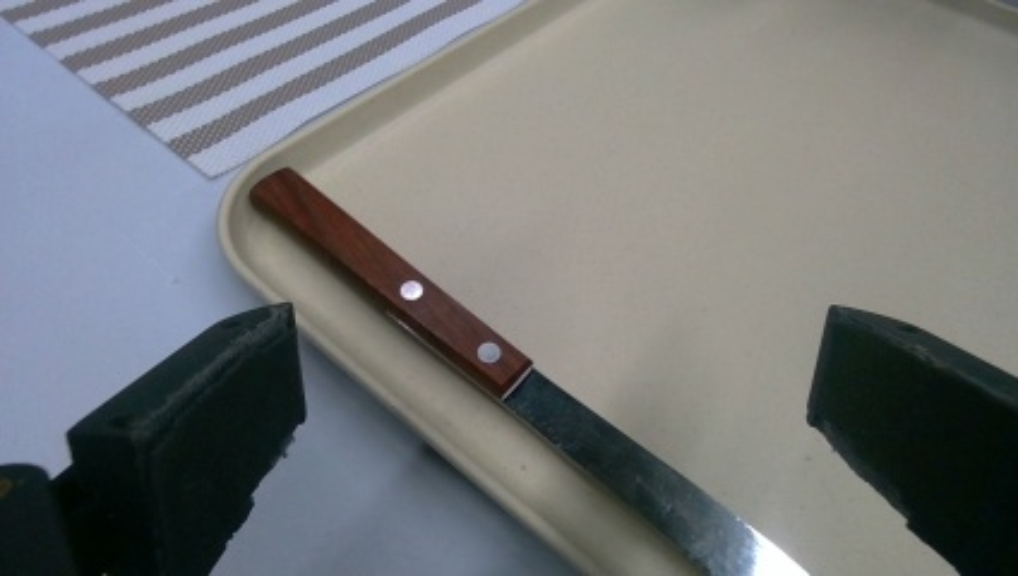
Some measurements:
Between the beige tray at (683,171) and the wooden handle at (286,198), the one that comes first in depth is the wooden handle.
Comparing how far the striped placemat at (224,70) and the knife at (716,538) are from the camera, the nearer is the knife.
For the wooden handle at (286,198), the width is 1.3 centimetres.
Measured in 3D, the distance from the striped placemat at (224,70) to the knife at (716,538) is 23.1 centimetres.
